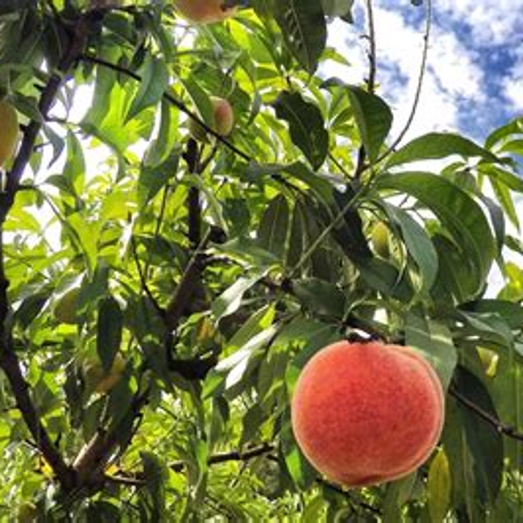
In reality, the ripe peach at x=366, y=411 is three inches wide.
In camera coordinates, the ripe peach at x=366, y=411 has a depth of twenty-nine inches.
